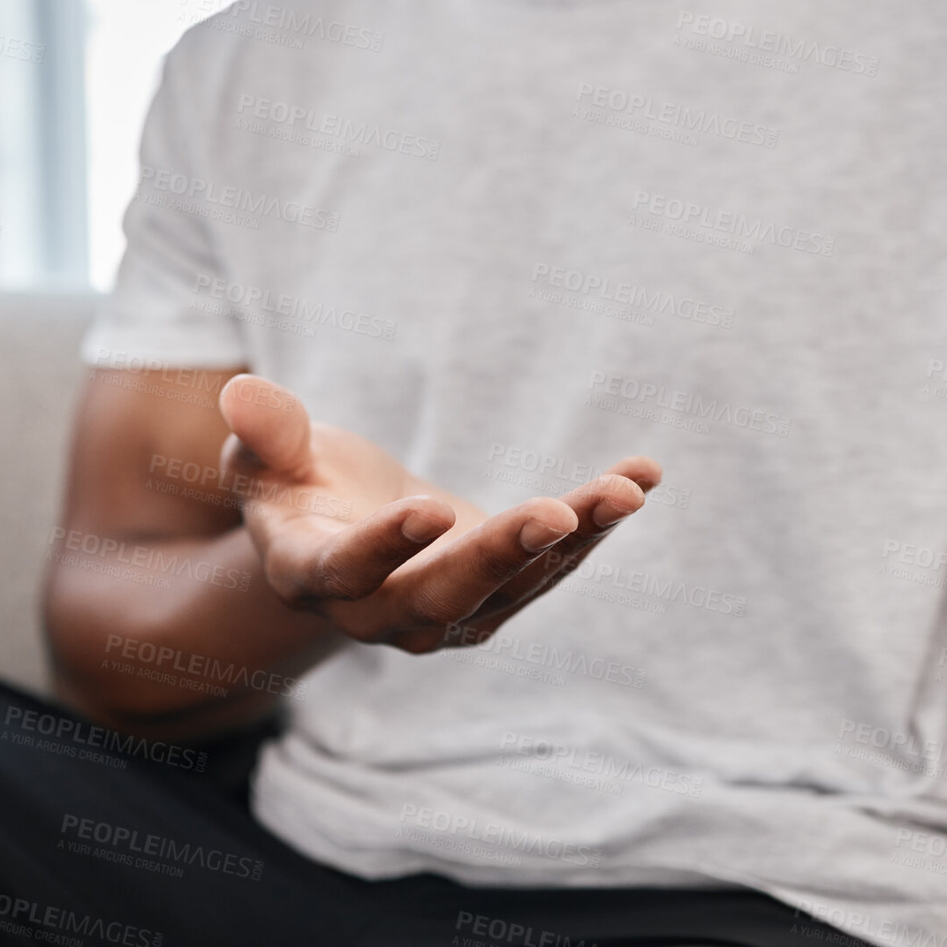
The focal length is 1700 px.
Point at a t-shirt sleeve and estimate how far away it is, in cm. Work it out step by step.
Pixel: (167, 248)
Edges: (162, 365), (183, 39)
Apparent size = sqrt((183 - 162)**2 + (365 - 39)**2) = 327 px
Real size ~ 15.5 cm
Depth = focal length * real size / apparent size = 1700 * 15.5 / 327 = 80.6 cm
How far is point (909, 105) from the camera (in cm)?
70.9
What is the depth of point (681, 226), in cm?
72.1
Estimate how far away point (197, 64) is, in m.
0.823
